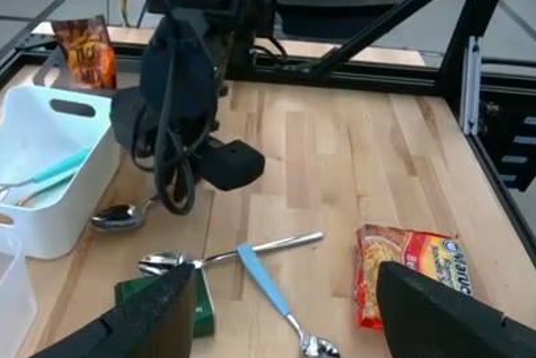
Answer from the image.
In order to align with the blue-handled utensil located at (x=314, y=346), should the arm translate left or right? right
If I wanted my jaws lined up with the noodle pack located at (x=427, y=252), how far would I slide sideways? In inches, please. Just the number. Count right as positive. 6.6
Camera frame question: should the TCP go up or down to point at the blue-handled utensil located at (x=314, y=346)? down
